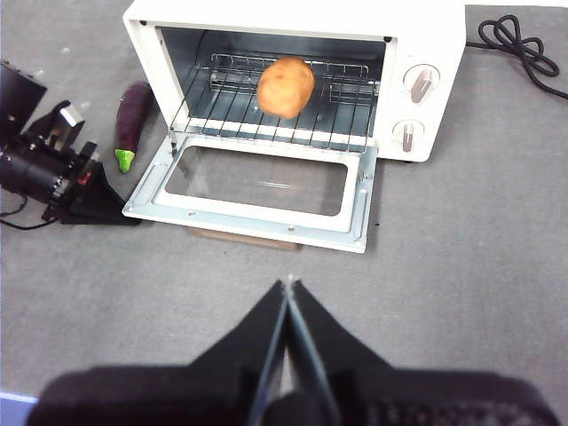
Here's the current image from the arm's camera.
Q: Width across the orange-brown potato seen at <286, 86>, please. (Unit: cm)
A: 6.5 cm wide.
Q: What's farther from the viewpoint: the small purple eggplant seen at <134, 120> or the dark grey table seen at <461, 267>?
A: It's the small purple eggplant.
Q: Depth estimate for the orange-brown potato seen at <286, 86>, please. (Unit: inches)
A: Somewhere near 18.3 in.
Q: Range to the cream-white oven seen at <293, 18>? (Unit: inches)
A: It's 16.3 in away.
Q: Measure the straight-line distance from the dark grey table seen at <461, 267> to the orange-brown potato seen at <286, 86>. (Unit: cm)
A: Best guess: 29.3 cm.
